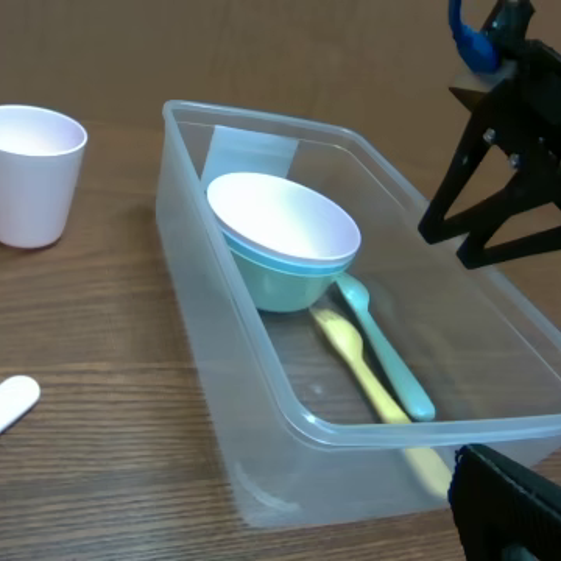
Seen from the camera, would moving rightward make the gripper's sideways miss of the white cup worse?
yes

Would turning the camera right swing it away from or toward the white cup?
away from

